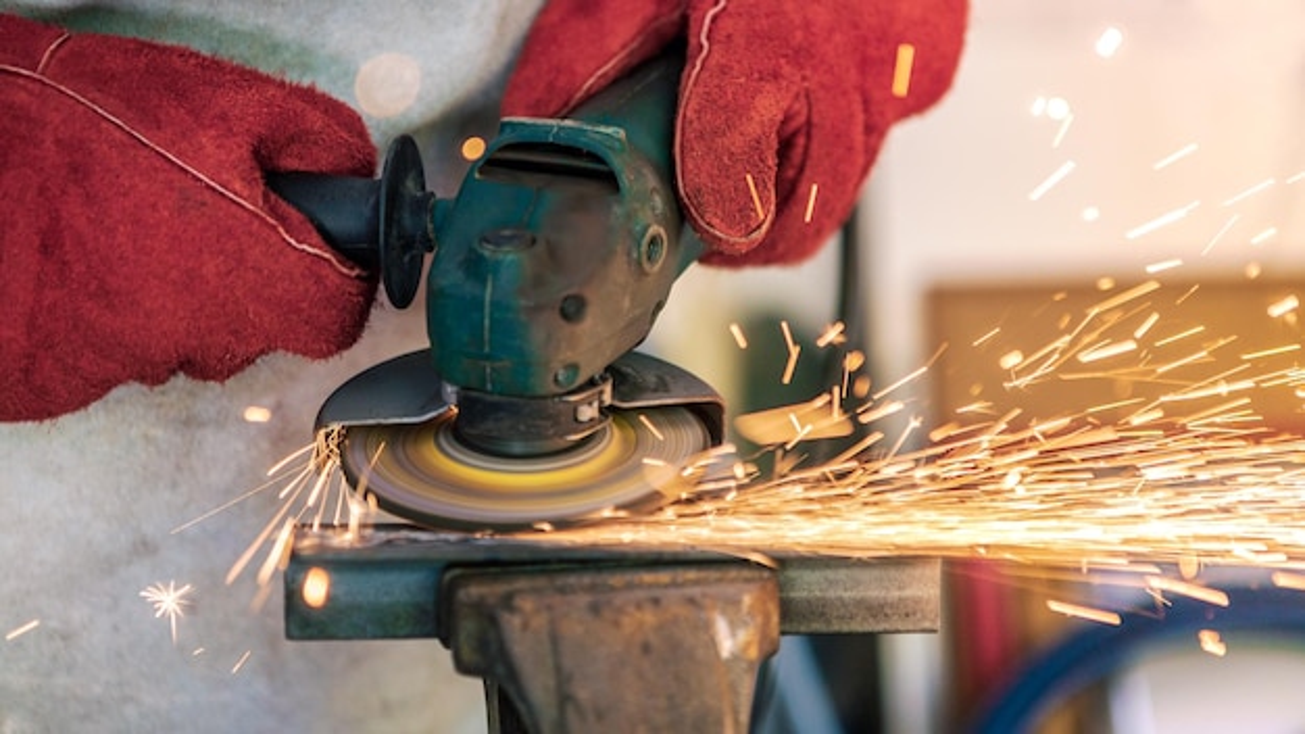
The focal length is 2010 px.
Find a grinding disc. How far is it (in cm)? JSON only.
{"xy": [520, 482], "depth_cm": 61.0}
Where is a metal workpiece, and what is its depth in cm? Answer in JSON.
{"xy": [422, 564], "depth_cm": 56.7}
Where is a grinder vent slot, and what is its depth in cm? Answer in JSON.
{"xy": [547, 165], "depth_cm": 60.4}
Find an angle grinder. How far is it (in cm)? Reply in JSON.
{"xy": [524, 320], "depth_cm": 57.0}
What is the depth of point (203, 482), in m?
0.729
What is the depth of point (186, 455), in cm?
72.2
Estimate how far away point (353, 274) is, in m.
0.647
